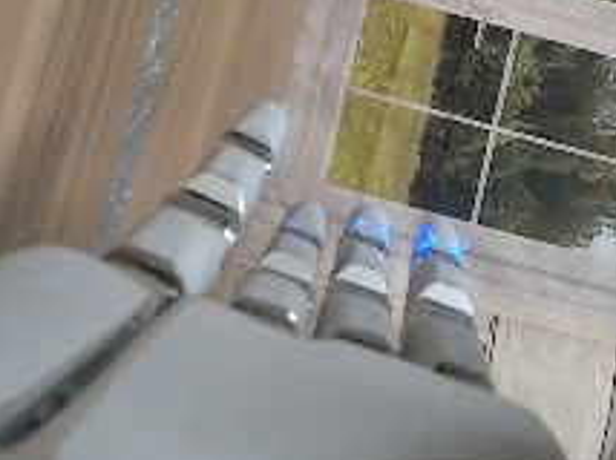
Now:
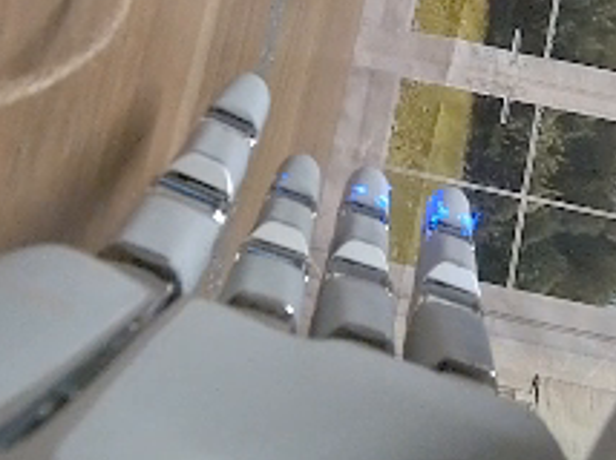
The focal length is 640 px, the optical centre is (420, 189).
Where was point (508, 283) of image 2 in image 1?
[472, 217]
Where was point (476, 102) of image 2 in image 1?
[449, 23]
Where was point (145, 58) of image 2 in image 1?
out of view
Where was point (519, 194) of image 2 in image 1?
[489, 125]
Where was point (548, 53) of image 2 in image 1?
out of view
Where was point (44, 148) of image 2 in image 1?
out of view
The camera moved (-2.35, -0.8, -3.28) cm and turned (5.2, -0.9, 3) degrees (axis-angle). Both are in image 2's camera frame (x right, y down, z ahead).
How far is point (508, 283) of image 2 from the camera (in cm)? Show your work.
Same point in image 1: (472, 217)
Lens distortion: small, but non-square pixels can throw off triangulation
Estimated depth ≈ 55.6 cm
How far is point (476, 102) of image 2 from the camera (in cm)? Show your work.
Same point in image 1: (449, 23)
Lens distortion: small, but non-square pixels can throw off triangulation
Estimated depth ≈ 57.4 cm
